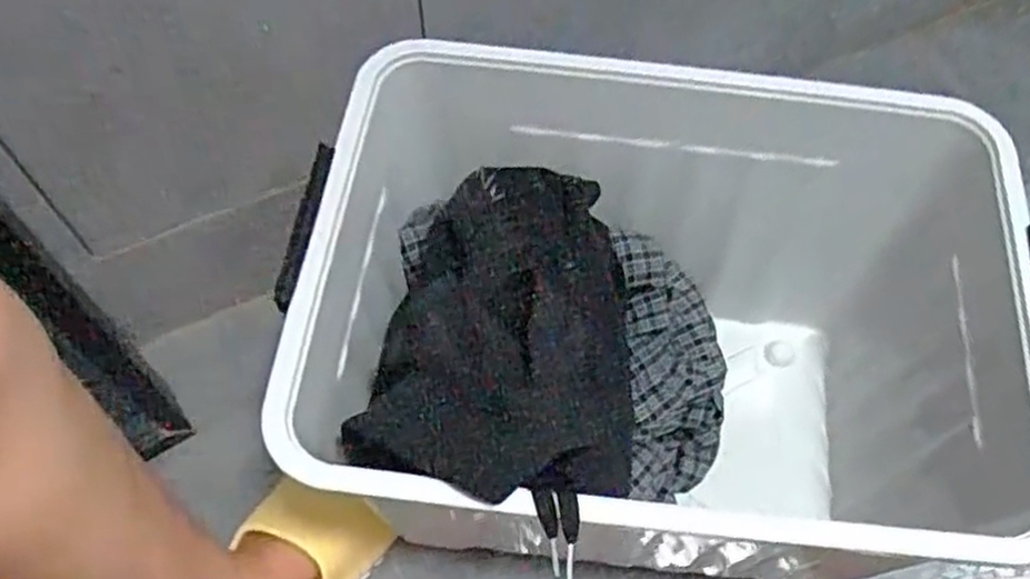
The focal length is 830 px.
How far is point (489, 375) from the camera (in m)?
0.565
